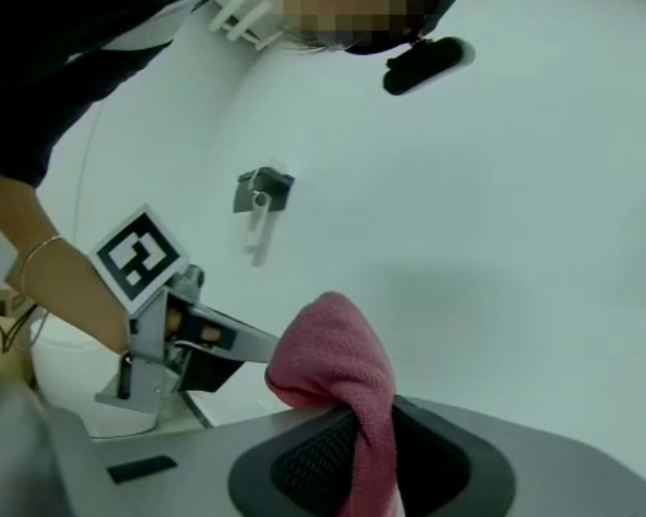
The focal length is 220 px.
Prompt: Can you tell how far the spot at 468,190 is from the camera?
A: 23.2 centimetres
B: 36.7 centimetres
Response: B: 36.7 centimetres

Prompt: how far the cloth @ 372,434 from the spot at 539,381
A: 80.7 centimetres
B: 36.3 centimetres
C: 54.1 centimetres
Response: B: 36.3 centimetres

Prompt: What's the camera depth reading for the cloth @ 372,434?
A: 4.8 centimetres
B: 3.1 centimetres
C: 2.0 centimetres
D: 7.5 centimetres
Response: D: 7.5 centimetres

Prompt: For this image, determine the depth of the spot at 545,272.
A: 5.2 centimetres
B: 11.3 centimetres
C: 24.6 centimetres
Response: C: 24.6 centimetres

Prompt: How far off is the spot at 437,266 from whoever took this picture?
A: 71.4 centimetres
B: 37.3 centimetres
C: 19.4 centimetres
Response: B: 37.3 centimetres

